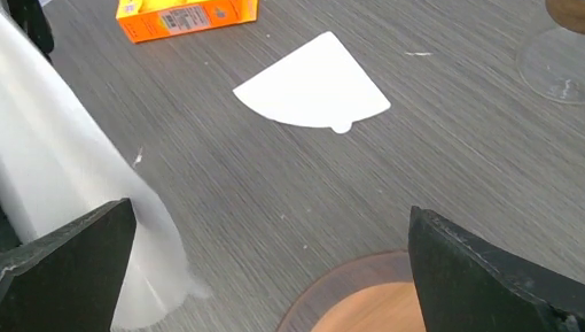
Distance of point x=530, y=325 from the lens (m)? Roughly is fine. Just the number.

0.08

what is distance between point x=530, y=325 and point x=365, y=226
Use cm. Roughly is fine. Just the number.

33

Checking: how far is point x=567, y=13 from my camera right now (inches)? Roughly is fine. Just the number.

14

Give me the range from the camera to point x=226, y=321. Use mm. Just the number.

399

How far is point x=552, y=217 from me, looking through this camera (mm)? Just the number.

379

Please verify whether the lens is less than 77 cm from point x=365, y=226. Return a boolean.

True

